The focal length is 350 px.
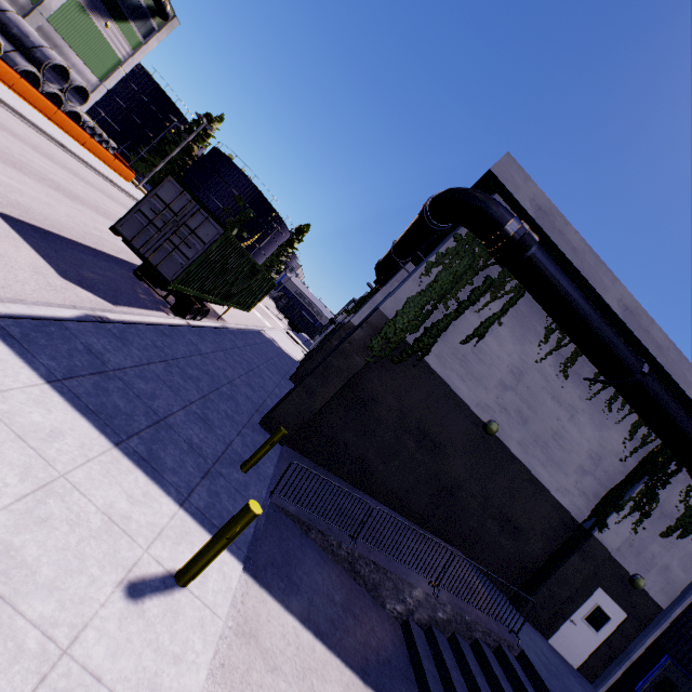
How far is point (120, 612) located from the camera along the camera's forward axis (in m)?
3.23

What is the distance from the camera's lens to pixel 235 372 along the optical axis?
40.7 ft

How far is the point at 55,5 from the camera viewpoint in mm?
26938

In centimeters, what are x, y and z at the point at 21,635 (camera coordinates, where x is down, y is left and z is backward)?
(215, 241, -257)

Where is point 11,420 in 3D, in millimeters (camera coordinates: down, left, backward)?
(829, 3748, -3875)

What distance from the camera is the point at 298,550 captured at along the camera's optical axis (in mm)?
6621

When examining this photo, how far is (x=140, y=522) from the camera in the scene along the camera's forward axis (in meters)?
4.18

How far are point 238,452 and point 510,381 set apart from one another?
860cm

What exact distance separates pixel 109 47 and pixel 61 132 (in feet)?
50.9

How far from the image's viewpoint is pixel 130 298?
416 inches

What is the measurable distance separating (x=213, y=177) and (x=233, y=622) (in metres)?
60.4

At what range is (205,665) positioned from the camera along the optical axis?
11.4 ft

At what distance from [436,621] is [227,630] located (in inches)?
223

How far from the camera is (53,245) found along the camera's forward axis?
9.11m

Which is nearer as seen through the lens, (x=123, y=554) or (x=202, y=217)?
(x=123, y=554)

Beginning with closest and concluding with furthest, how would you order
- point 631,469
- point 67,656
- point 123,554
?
1. point 67,656
2. point 123,554
3. point 631,469

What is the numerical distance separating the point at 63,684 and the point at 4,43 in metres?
36.7

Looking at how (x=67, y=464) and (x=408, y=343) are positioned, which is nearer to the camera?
(x=67, y=464)

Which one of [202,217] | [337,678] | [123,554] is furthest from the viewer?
[202,217]

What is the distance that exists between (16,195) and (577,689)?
67.2 ft

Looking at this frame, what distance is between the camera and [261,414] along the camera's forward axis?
11.0m

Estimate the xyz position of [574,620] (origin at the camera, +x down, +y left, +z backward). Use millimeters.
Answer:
(9067, -7565, -11445)

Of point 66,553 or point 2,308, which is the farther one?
point 2,308
